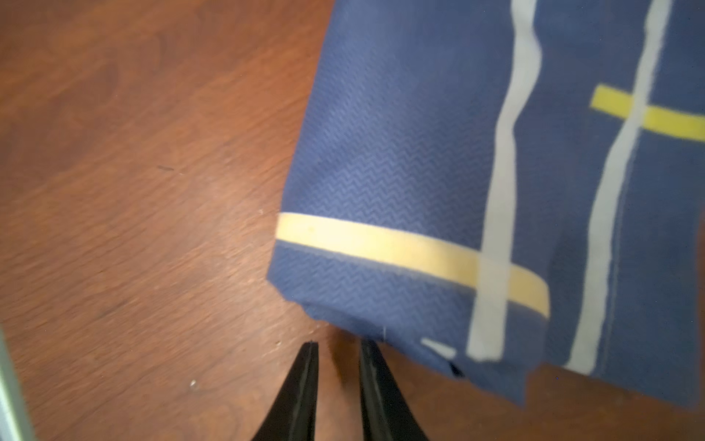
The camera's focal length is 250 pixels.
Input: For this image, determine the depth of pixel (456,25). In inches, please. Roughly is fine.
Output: Depth: 3 inches.
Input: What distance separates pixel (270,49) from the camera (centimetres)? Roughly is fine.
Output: Close to 12 centimetres.
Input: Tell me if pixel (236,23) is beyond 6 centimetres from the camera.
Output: Yep.
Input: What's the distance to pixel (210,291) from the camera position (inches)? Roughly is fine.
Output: Maybe 5 inches.
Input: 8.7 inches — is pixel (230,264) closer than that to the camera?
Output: Yep.
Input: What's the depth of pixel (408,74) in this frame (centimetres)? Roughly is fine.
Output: Estimated at 8 centimetres.
